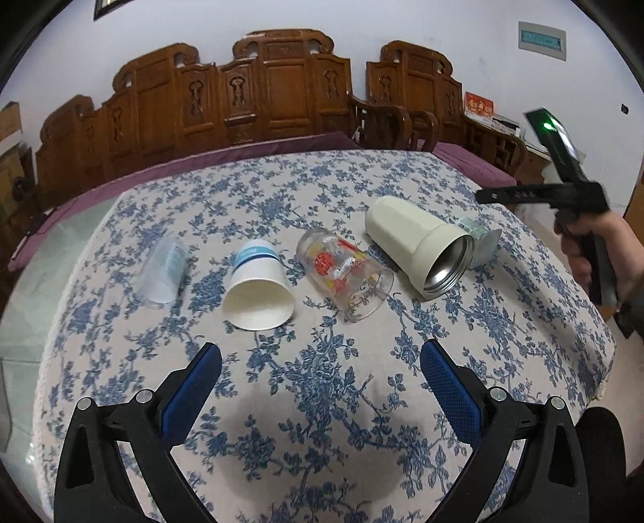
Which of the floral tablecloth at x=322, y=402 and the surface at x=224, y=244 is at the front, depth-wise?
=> floral tablecloth at x=322, y=402
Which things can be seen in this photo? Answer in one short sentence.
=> Several cups and a tumbler lie on a cloth-covered table, with carved wooden seats behind it and a hand holding a black device at the right.
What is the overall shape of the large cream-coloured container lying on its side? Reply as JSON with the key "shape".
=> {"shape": "cylindrical"}
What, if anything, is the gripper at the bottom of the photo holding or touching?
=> Nothing; its jaws are empty
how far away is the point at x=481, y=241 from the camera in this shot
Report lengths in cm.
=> 30
